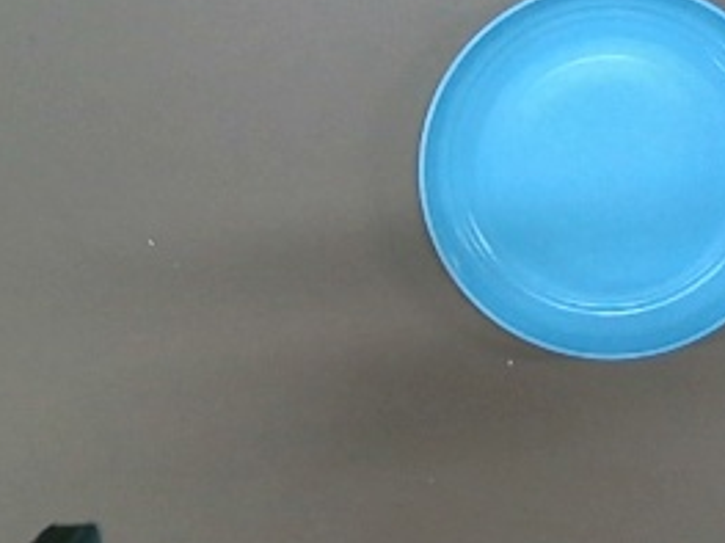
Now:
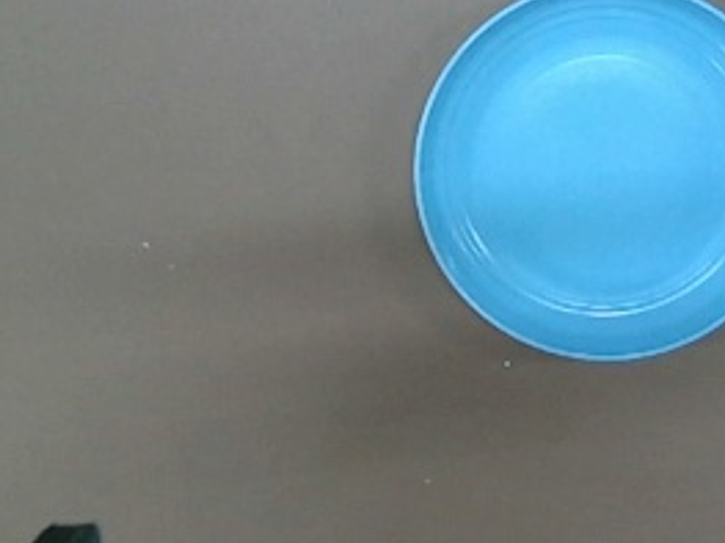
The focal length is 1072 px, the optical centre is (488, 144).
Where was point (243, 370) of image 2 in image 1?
[247, 368]
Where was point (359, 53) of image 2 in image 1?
[364, 52]
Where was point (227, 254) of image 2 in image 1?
[231, 252]
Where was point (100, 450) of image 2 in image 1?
[104, 447]
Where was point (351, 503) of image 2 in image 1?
[354, 501]
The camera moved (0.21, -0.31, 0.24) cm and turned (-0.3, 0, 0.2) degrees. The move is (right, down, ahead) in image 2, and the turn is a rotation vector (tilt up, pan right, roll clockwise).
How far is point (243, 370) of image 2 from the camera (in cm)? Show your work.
In image 1: (247, 368)
Lens distortion: small
Without the rotation = (247, 368) rotated by (0.3, 0, -0.2) degrees = (248, 363)
Disparity in y = 363 − 370 = -7 px, too small to triangulate
Depth by eye ≈ 58.2 cm
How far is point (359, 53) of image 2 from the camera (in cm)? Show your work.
In image 1: (364, 52)
Lens distortion: small
Without the rotation = (364, 52) rotated by (0.3, 0, -0.2) degrees = (364, 47)
Disparity in y = 47 − 53 = -6 px, too small to triangulate
Depth by eye ≈ 55.9 cm
